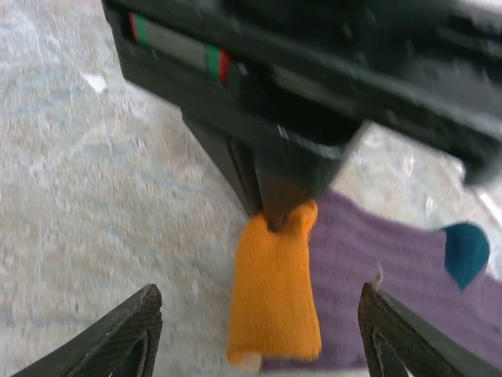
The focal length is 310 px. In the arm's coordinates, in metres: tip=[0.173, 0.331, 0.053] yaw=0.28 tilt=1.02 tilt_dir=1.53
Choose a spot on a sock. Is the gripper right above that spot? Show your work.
Sock: at (274, 322)
Where the gripper would land: (210, 315)
Offset right in the image: about 0.018 m
Offset up in the image: about -0.004 m
Image right, in the arm's axes = (cos(yaw), sin(yaw)) = (cos(0.28), sin(0.28)) = (0.961, 0.276)
Image up, in the arm's axes = (-sin(yaw), cos(yaw)) = (-0.276, 0.961)
Move = offset right * image right + offset up * image up = 0.018 * (0.961, 0.276) + (-0.004) * (-0.276, 0.961) = (0.018, 0.001) m
Target = tip + move = (0.173, 0.331) + (0.018, 0.001) = (0.191, 0.332) m
Length of the move = sqrt(0.018^2 + 0.001^2) = 0.018 m
Lined up (within 0.02 m)? 0.018 < 0.02, so yes
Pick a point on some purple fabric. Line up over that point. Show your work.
Purple fabric: at (353, 239)
Where the gripper would land: (210, 315)
Offset right in the image: about 0.077 m
Offset up in the image: about 0.041 m
Image right, in the arm's axes = (cos(yaw), sin(yaw)) = (cos(0.28), sin(0.28)) = (0.961, 0.276)
Image up, in the arm's axes = (-sin(yaw), cos(yaw)) = (-0.276, 0.961)
Move = offset right * image right + offset up * image up = 0.077 * (0.961, 0.276) + 0.041 * (-0.276, 0.961) = (0.063, 0.061) m
Target = tip + move = (0.173, 0.331) + (0.063, 0.061) = (0.236, 0.392) m
Length of the move = sqrt(0.063^2 + 0.061^2) = 0.088 m
Already lined up (within 0.02 m)? 0.088 >= 0.02, so no
